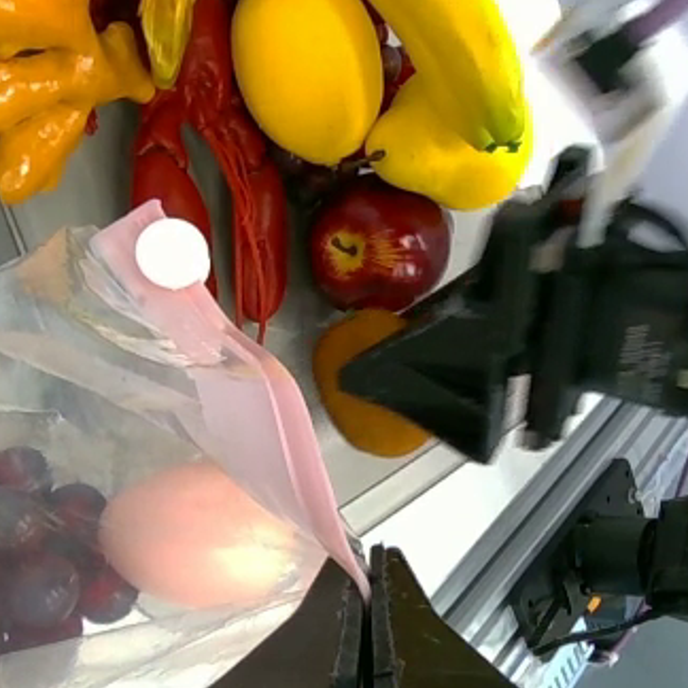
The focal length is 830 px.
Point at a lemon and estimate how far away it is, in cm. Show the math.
Position in the image: (306, 47)
Edges: (236, 11), (379, 107)
Apparent span = √((379 - 236)² + (107 - 11)²) = 172 px
Actual span ≈ 7.5 cm
Depth = focal length × actual span / apparent span = 830 × 7.5 / 172 = 36.2 cm
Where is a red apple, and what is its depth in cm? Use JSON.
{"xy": [376, 234], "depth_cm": 42.5}
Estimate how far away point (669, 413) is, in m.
0.301
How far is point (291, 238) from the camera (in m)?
0.456
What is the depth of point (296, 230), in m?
0.457
